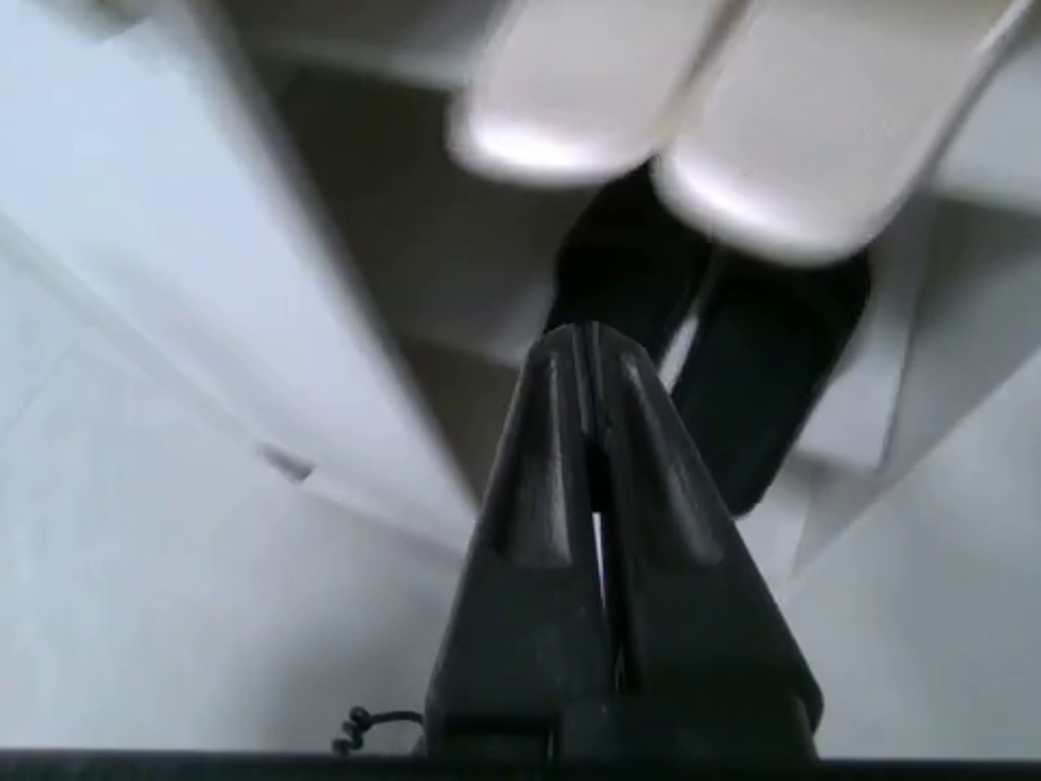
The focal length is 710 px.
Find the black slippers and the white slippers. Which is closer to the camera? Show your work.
Black slippers: at (755, 372), depth: about 47.5 cm
White slippers: at (714, 109), depth: about 28.6 cm
Compare the depths: 28.6 < 47.5
Answer: white slippers
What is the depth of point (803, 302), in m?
0.494
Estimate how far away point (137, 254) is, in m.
0.370
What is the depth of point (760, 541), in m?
0.683
